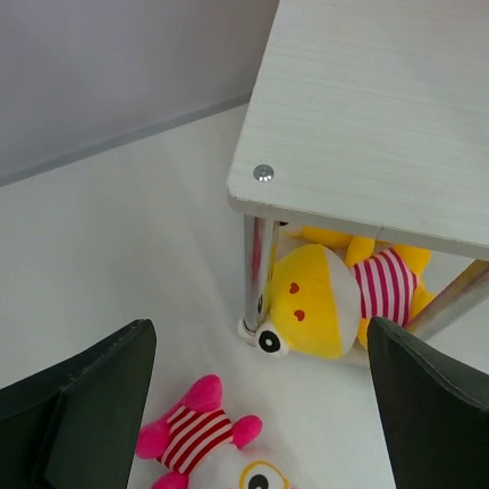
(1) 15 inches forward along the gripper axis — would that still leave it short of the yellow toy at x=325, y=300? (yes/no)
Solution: no
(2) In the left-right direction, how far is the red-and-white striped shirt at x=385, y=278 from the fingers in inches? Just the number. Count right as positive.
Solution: 5
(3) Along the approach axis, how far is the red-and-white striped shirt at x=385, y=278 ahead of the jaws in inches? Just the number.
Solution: 8
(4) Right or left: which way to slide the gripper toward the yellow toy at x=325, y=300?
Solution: right
